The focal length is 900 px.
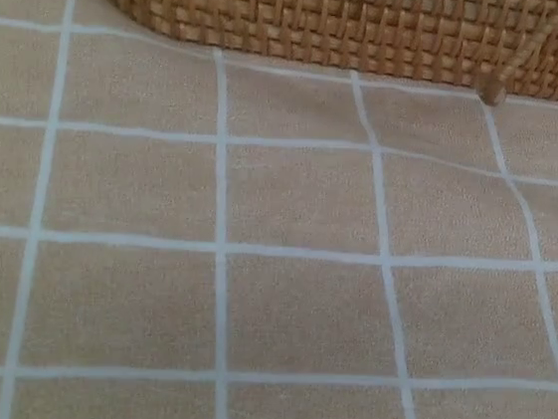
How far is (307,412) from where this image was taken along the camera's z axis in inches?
8.63

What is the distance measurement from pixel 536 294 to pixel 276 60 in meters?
0.115

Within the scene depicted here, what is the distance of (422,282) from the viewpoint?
0.830 feet

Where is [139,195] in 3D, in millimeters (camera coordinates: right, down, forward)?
(-38, -4, 250)

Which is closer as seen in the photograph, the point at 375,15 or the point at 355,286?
the point at 355,286

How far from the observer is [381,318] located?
9.50 inches

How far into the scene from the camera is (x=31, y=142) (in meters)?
0.254

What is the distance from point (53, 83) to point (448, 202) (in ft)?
0.405

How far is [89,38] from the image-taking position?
286 millimetres

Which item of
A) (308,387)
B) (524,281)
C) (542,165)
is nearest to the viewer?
(308,387)

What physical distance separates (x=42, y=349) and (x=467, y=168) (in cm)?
14.3

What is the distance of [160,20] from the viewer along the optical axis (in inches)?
11.44

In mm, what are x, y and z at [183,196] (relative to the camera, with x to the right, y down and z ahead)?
(-26, -4, 253)

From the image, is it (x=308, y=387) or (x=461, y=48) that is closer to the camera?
(x=308, y=387)

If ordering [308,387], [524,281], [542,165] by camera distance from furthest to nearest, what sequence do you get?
[542,165], [524,281], [308,387]

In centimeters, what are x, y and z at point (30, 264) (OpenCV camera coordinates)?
(-6.1, 1.3, 22.9)

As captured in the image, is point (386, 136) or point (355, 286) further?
point (386, 136)

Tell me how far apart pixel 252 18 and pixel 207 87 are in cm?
2.8

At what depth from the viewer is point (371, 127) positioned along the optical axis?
11.37 inches

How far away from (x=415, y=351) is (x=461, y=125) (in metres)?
0.096

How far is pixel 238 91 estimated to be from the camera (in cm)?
28.6

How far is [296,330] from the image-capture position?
23.3cm

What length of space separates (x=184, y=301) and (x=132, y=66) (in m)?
0.087
